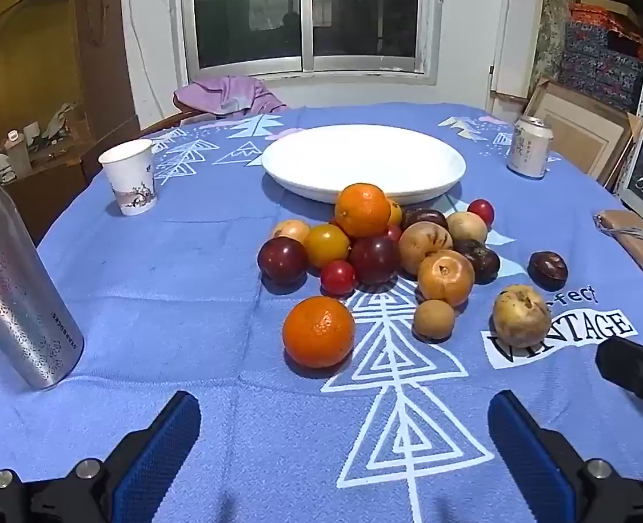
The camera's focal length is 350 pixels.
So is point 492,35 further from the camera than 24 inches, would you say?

Yes.

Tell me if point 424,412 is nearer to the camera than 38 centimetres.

Yes.

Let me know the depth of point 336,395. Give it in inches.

It's 8 inches away.

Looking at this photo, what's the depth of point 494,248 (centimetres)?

I'd estimate 32 centimetres.

